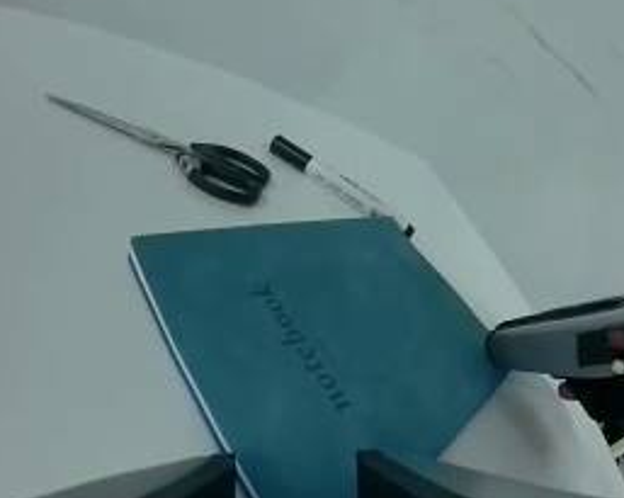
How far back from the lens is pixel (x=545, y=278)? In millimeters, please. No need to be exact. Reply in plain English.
The depth at pixel (x=545, y=278) is 1082 millimeters.
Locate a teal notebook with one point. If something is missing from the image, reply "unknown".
(x=316, y=355)
